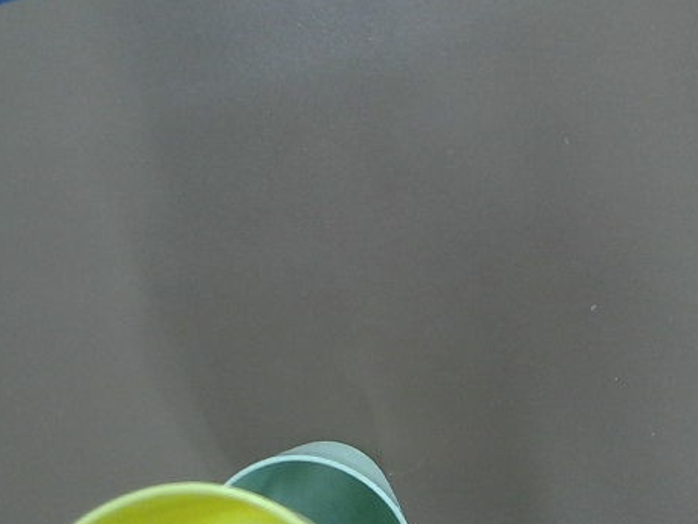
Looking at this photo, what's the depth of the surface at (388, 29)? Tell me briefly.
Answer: Around 0.328 meters.
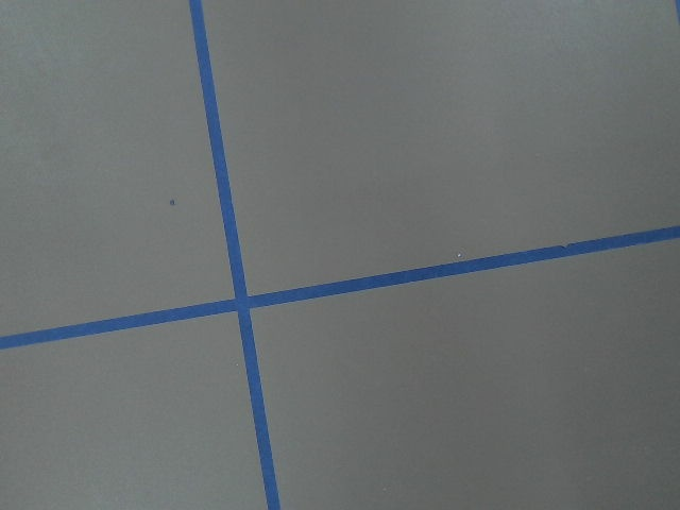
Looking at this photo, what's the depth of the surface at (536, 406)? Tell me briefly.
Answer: Around 0.406 meters.
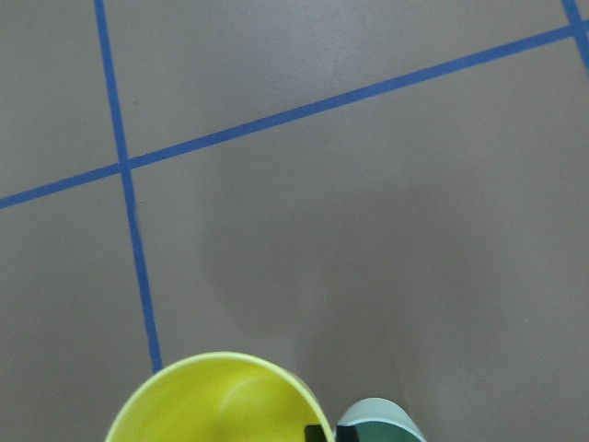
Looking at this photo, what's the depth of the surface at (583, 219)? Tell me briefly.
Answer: Around 0.326 meters.
